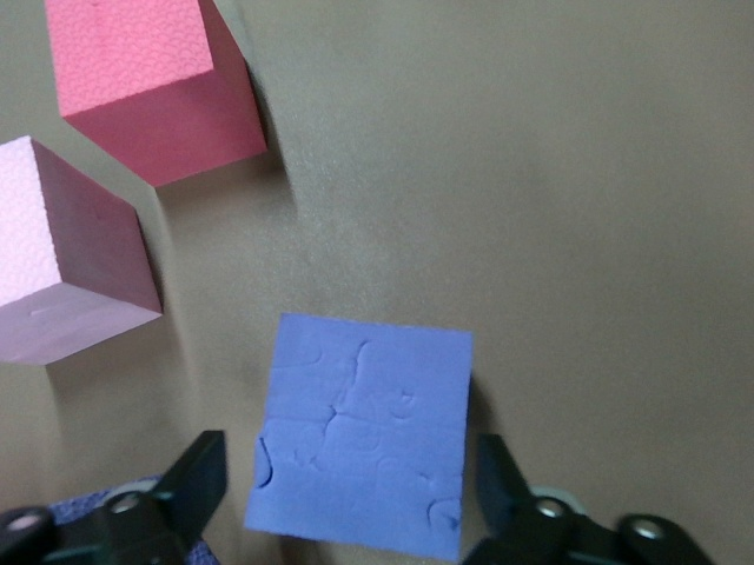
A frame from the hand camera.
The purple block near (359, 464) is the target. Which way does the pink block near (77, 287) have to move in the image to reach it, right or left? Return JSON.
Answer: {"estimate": "right"}
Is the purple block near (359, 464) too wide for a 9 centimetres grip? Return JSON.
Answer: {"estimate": false}
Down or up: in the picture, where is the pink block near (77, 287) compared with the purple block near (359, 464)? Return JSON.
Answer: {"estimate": "up"}
